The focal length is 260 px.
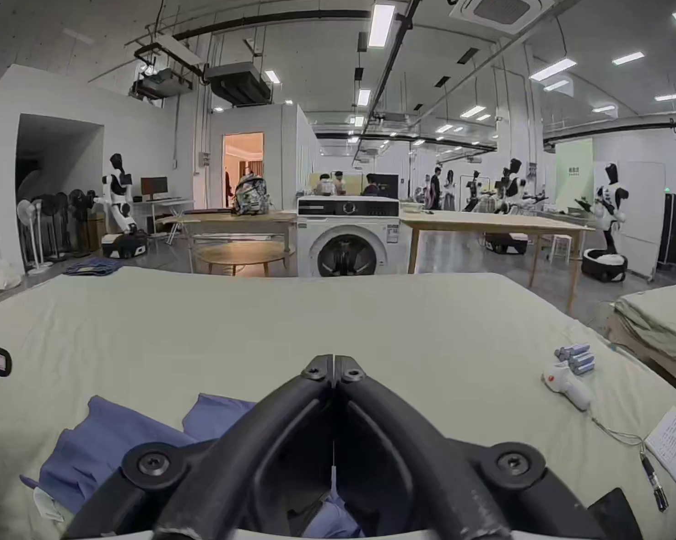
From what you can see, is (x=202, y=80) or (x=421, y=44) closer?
(x=202, y=80)

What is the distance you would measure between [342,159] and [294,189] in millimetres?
2799

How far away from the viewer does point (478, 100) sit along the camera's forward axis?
6.234m

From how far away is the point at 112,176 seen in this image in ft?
8.478

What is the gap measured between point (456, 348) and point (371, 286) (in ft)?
1.431

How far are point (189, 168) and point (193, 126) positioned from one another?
1037 mm

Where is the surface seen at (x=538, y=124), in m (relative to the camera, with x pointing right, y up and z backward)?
(5.176, 3.523, -4.591)

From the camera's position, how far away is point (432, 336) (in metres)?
0.599

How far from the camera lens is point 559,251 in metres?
3.385

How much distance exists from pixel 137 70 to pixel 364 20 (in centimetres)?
552.3

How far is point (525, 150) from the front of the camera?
15.991 ft

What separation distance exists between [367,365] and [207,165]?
683.4 cm

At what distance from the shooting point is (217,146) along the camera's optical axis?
5.744 metres

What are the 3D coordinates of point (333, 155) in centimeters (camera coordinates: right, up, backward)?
(-12.8, 378.5, -807.0)

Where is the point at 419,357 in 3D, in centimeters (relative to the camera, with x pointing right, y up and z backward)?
(17.4, -19.0, -52.2)

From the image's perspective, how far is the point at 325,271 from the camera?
158.9 centimetres

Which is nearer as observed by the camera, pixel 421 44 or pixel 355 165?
pixel 421 44

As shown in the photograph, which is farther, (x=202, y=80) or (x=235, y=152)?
(x=235, y=152)

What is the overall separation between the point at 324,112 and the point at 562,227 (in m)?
8.530

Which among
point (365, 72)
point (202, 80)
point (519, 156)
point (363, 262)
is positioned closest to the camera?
point (363, 262)

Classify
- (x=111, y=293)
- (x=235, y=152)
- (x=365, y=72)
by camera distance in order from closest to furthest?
(x=111, y=293) < (x=235, y=152) < (x=365, y=72)

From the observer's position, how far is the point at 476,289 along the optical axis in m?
0.866

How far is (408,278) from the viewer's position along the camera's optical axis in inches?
39.16
